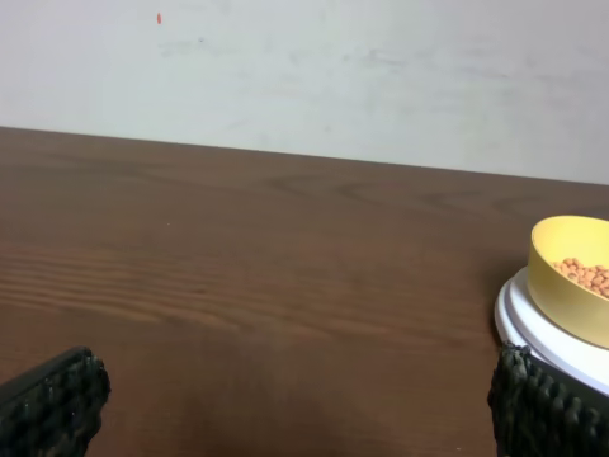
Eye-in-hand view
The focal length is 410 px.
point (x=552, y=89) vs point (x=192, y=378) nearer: Point (x=192, y=378)
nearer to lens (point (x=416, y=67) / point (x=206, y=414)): Point (x=206, y=414)
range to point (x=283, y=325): 324 mm
